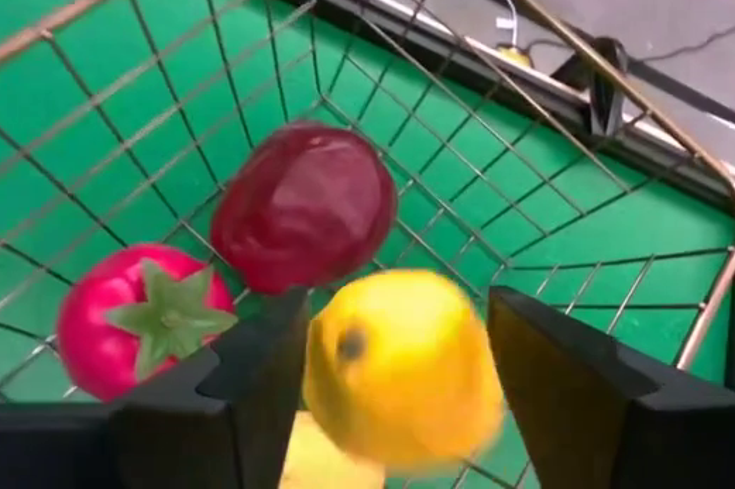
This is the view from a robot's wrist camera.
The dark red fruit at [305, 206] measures 81 millimetres across.
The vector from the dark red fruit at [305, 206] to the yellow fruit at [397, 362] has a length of 109 millimetres.
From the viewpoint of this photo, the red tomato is 170 millimetres away.
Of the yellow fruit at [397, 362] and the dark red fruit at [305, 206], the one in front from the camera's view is the yellow fruit.
